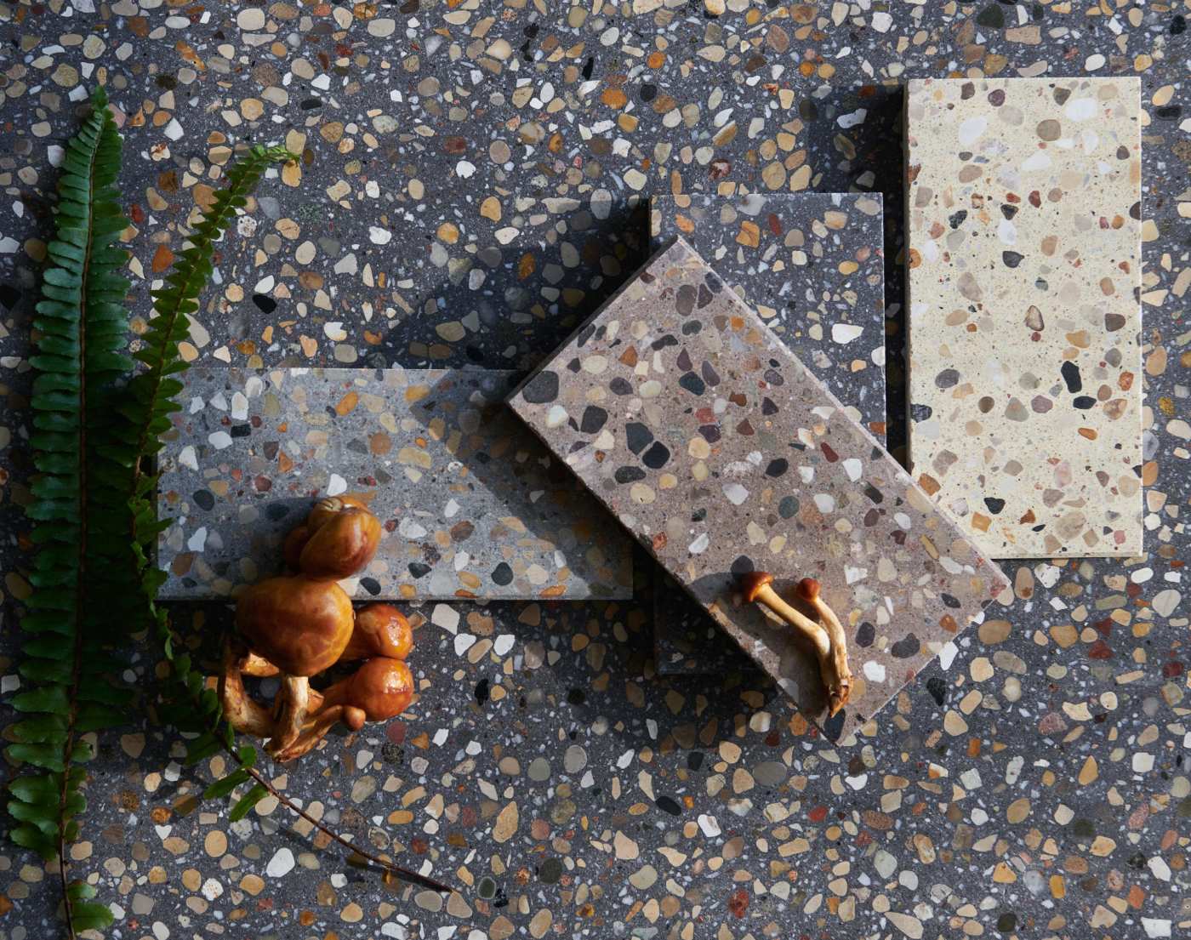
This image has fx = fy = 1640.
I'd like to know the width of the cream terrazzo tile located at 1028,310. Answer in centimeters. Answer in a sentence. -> Width-wise, the cream terrazzo tile located at 1028,310 comes in at 9.7 centimeters.
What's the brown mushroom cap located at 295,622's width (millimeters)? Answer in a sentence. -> The span of the brown mushroom cap located at 295,622 from edge to edge is 47 millimeters.
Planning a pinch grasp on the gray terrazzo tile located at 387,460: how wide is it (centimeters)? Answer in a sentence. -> The breadth of the gray terrazzo tile located at 387,460 is about 9.6 centimeters.
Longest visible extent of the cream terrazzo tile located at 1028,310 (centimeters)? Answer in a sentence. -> Taking its longest dimension, the cream terrazzo tile located at 1028,310 measures about 20.3 centimeters.
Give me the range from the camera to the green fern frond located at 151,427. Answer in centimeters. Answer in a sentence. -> From the lens, the green fern frond located at 151,427 is about 66.7 centimeters away.
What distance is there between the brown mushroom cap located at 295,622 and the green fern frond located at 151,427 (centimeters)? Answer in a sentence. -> The brown mushroom cap located at 295,622 and the green fern frond located at 151,427 are 10.0 centimeters apart.
